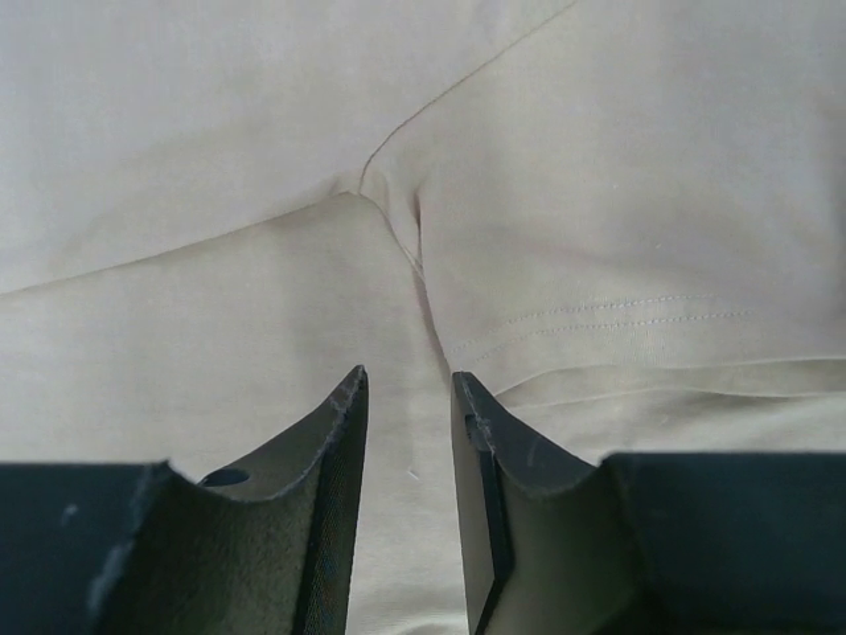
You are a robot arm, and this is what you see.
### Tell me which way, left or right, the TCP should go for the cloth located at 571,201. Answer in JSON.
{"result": "right"}

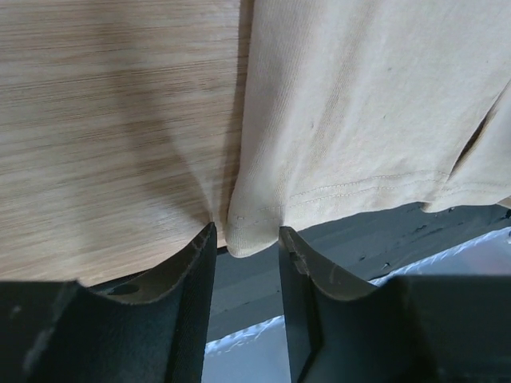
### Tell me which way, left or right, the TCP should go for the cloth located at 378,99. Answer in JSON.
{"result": "right"}

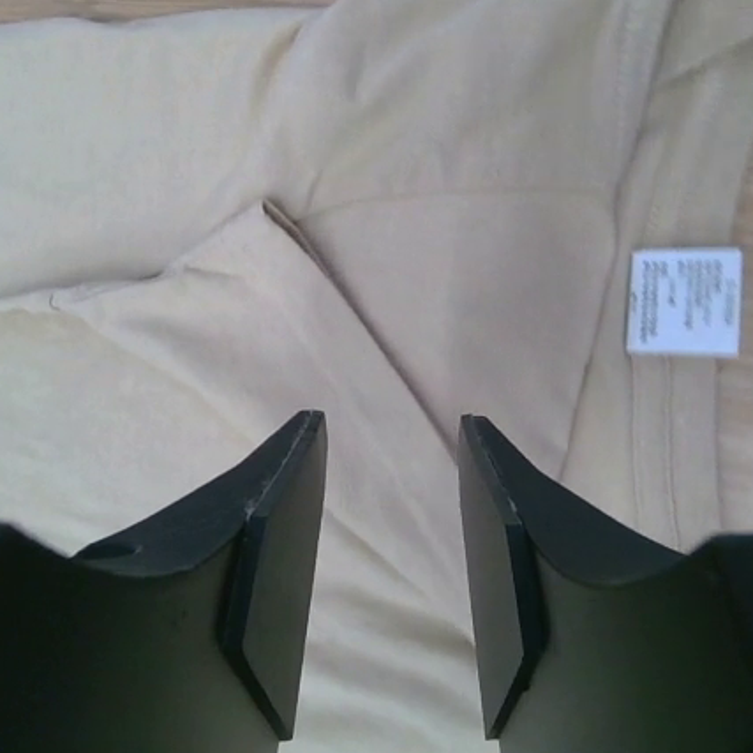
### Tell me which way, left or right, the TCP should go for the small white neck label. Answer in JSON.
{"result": "right"}

